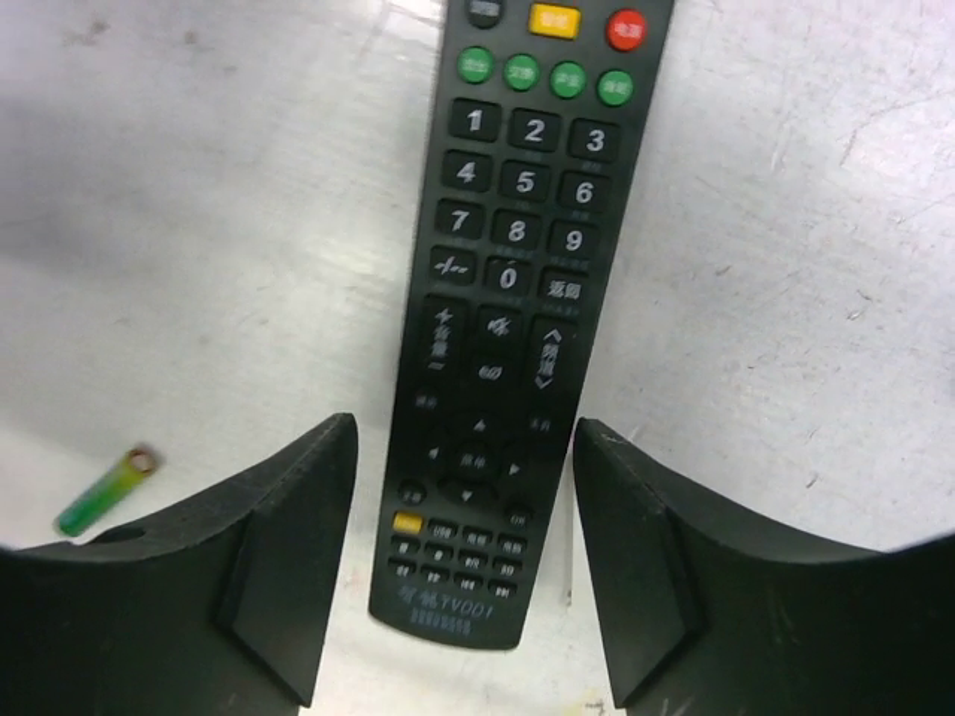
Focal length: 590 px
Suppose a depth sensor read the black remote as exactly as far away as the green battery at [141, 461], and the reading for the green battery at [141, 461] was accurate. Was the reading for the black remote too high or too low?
Too high.

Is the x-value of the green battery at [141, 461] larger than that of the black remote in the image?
No.

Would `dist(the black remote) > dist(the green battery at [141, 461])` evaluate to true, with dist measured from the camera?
No.

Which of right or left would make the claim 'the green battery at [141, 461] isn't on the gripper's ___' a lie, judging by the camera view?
Left.

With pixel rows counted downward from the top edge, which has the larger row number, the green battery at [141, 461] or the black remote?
The green battery.

